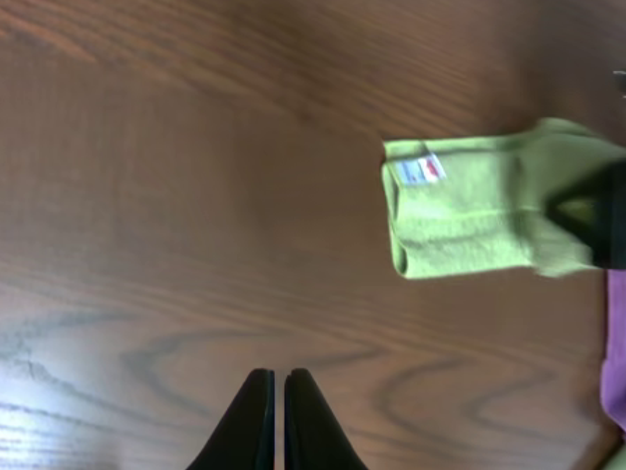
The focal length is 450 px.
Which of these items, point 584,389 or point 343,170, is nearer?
point 343,170

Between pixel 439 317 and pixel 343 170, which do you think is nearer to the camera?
pixel 343 170

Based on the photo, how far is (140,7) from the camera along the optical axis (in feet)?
1.13

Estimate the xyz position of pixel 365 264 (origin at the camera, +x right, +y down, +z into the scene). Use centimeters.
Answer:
(4.6, 2.6, 40.5)

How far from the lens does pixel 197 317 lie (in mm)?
350

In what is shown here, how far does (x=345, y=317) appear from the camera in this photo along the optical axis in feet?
1.30

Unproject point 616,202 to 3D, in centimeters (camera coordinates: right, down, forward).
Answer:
(17.3, -1.8, 27.1)

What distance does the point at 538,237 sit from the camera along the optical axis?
0.45 m

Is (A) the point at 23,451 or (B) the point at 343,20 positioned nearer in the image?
(A) the point at 23,451

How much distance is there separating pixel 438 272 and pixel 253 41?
0.865 ft

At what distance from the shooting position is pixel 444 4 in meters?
0.45

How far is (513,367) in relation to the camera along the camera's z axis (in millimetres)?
458

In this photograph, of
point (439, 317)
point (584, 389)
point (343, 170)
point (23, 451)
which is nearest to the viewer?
point (23, 451)

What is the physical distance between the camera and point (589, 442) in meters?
0.49

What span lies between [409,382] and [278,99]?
10.83 inches

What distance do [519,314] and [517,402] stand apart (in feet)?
0.28

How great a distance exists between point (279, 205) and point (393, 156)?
0.388ft

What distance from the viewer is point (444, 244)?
0.43m

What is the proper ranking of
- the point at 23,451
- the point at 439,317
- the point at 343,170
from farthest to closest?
1. the point at 439,317
2. the point at 343,170
3. the point at 23,451

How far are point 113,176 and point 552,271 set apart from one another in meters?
0.40

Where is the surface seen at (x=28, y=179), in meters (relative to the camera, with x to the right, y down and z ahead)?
(-0.206, -0.040, 0.310)

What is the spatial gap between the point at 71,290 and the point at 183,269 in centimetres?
8.2

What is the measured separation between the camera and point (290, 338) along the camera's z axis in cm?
37.7
